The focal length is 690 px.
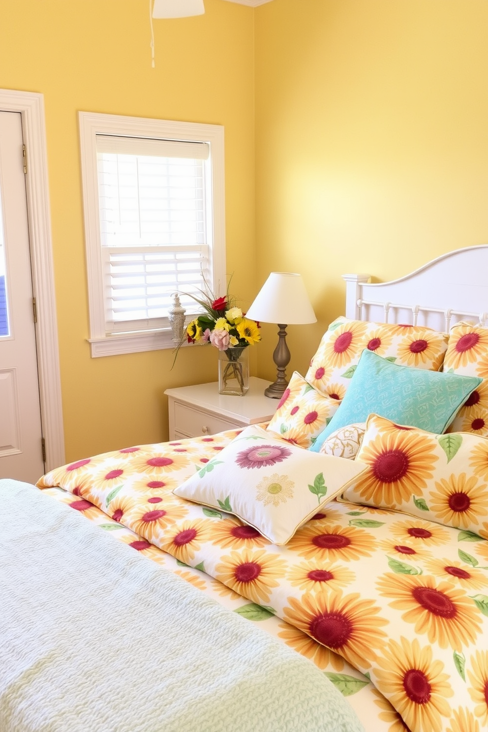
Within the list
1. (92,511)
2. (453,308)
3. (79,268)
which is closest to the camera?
(92,511)

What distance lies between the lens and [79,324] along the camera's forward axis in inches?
132

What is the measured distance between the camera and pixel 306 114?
11.2ft

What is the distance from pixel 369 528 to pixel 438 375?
642 mm

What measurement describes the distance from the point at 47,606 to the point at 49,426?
6.50 feet

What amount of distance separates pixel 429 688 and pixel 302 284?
7.57 feet

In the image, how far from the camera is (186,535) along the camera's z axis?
1745 mm

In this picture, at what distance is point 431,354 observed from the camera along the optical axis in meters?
2.42

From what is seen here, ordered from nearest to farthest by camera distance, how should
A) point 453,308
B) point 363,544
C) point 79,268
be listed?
point 363,544
point 453,308
point 79,268

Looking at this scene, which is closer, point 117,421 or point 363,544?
point 363,544

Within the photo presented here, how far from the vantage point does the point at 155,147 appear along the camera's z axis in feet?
11.3

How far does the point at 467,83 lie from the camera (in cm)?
263

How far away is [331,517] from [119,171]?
222cm

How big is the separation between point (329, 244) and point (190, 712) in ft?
8.58

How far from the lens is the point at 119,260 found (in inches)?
136

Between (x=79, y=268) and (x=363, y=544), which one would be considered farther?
(x=79, y=268)

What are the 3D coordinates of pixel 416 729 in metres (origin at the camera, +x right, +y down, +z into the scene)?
(0.30, 0.63, 1.19)

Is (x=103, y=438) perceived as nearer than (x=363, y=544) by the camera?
No

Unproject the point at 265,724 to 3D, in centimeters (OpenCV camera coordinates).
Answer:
(4, 57, 110)

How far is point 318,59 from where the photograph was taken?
3293 mm

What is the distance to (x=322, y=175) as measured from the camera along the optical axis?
3.38m

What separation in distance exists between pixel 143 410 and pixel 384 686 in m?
2.56

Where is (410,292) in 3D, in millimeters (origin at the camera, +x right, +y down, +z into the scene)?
(701, -309, 2898)
